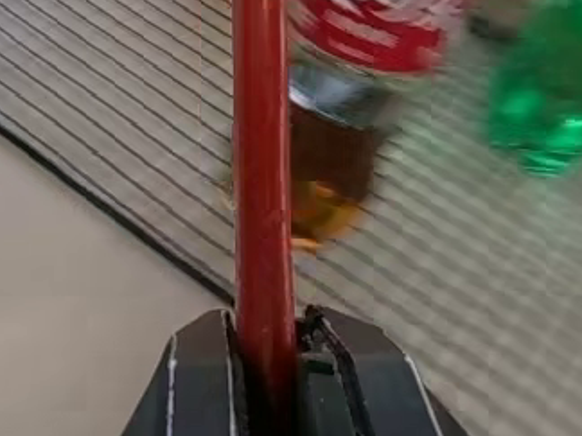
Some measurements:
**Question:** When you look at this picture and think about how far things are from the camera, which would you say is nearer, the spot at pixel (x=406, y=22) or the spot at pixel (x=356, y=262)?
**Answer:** The spot at pixel (x=406, y=22).

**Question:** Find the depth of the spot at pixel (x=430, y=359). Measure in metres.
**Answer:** 0.241m.

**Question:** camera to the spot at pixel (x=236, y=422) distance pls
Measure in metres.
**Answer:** 0.068m.

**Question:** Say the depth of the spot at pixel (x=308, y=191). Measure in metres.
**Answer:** 0.242m.

